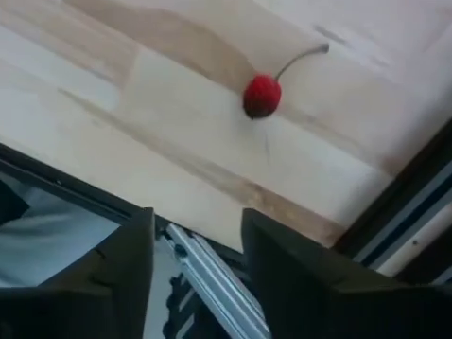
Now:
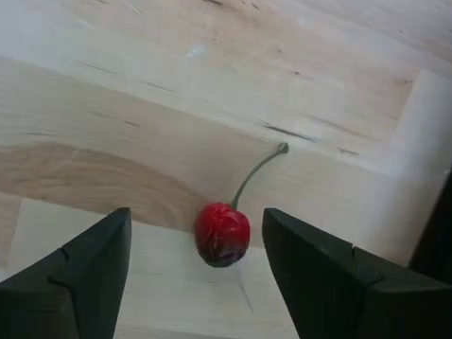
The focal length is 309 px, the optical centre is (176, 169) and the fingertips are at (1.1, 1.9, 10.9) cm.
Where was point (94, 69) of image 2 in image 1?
out of view
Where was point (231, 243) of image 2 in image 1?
[265, 102]
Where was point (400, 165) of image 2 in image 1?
[421, 83]
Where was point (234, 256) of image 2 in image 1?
[265, 110]
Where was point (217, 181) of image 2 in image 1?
[268, 59]
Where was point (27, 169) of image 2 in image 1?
[147, 26]
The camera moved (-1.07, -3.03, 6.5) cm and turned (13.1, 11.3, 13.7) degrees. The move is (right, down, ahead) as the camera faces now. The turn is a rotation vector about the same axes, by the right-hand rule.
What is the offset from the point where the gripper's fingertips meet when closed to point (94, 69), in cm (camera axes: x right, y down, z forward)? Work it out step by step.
Same point in image 1: out of view, so can't triangulate
Estimated depth ≈ 10.5 cm
Right of the camera = (x - centre x) · depth / focal length = (94 - 176) · 10.5 / 309 = -2.8 cm
Down from the camera = (y - centre y) · depth / focal length = (69 - 169) · 10.5 / 309 = -3.4 cm
Offset = (right, down, depth) - fingertips = (-2.8, -3.4, 10.5) - (1.1, 1.9, 10.9) = (-3.9, -5.3, -0.4) cm
If I closed now, would that point be between the fingertips? no
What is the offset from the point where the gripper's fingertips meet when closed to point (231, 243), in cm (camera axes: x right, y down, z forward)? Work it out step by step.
Same point in image 1: (265, 102)
Lens distortion: small
Corrected for the turn = (265, 102) rotated by (-13.1, -11.3, -13.7) degrees = (192, 163)
Parallax in y = 163 - 243 = -80 px
Pixels from centre = 163 - 169 = -6 px
Depth = (focal length · move down - pixels from centre · move ahead) / parallax = (309 · (-3.03) - (-6) · 6.5) / (-80) = (-936.27 - (-39)) / (-80) = -897.27 / (-80) = 11.2 cm
Right of the camera = (x - centre x) · depth / focal length = (231 - 176) · 11.2 / 309 = 2.0 cm
Down from the camera = (y - centre y) · depth / focal length = (243 - 169) · 11.2 / 309 = 2.7 cm
Offset = (right, down, depth) - fingertips = (2.0, 2.7, 11.2) - (1.1, 1.9, 10.9) = (0.9, 0.8, 0.3) cm
If I closed now, would that point be between the fingertips? yes
